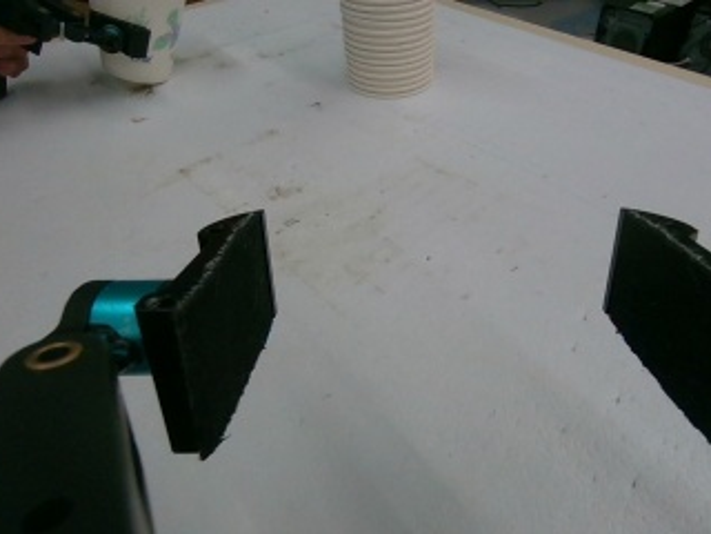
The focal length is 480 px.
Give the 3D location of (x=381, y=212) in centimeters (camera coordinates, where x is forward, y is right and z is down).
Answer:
(28.0, 1.5, -3.1)

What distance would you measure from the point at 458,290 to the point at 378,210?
76mm

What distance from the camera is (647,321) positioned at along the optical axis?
0.307 ft

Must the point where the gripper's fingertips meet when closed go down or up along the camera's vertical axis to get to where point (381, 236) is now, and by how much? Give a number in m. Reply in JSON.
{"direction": "up", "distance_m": 0.025}

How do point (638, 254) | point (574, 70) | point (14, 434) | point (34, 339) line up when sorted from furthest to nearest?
point (574, 70) > point (34, 339) > point (638, 254) > point (14, 434)

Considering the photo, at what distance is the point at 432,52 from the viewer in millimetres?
382

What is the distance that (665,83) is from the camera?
370mm

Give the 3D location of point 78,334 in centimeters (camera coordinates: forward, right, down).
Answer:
(7.7, -4.2, 1.0)

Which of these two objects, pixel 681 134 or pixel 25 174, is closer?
pixel 681 134

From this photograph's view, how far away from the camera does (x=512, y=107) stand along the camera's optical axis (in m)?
0.359

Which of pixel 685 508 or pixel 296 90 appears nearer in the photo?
pixel 685 508

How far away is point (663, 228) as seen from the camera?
90mm

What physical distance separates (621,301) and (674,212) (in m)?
0.199

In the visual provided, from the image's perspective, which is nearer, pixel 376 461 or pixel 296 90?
pixel 376 461

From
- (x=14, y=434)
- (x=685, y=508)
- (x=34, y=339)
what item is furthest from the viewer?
(x=34, y=339)

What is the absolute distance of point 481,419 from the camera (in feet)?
0.602

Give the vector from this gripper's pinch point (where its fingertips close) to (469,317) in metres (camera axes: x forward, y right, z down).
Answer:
(0.109, 0.034, 0.015)

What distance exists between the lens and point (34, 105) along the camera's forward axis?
41.3cm

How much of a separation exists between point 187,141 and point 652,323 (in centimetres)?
33.3

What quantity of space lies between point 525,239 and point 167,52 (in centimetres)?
33.6

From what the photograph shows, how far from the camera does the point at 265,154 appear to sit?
1.098 ft

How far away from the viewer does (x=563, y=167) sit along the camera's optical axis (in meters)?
0.297

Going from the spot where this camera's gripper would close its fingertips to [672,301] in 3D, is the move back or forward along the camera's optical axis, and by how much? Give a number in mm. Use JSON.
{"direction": "back", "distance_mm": 25}

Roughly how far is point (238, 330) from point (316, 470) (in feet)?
0.333

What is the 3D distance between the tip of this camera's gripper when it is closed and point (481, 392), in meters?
0.097

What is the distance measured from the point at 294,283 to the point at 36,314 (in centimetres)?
12.4

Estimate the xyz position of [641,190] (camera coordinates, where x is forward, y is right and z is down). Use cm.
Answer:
(27.5, 17.2, -4.6)
